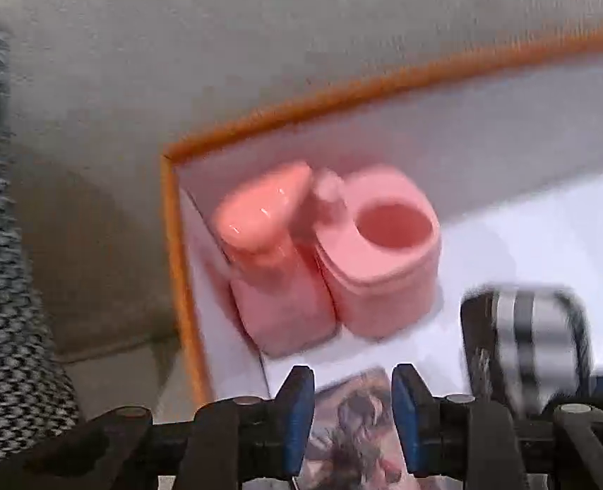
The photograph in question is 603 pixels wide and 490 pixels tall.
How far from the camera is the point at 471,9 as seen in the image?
0.193m

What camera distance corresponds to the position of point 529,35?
8.11 inches

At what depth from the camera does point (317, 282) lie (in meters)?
0.205

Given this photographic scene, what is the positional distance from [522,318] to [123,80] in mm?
164

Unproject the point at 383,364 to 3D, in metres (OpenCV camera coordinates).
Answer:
(0.037, 0.054, 0.235)

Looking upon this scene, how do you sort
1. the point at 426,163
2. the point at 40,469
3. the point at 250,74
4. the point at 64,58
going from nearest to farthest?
the point at 40,469 < the point at 64,58 < the point at 250,74 < the point at 426,163

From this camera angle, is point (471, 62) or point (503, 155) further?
point (503, 155)

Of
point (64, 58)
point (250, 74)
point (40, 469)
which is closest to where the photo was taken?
point (40, 469)

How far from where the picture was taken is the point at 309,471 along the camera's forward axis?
0.196 meters

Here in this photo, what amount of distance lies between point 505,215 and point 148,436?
221 millimetres

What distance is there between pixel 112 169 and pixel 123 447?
141mm

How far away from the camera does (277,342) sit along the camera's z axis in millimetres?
227

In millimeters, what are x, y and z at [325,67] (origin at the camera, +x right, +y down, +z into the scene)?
(9, -68, 196)

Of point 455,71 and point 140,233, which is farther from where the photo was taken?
point 140,233

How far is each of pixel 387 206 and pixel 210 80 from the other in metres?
0.083

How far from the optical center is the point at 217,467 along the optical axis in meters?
0.078

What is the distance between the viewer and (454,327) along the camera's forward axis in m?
0.237

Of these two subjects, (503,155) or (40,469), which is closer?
(40,469)

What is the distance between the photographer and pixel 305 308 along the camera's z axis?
0.212m

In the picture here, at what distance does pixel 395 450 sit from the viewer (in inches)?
7.69

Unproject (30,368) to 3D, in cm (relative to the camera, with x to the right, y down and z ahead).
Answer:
(-10.5, 4.6, 18.1)

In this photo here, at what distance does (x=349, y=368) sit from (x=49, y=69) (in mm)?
178

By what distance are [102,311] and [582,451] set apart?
224 mm
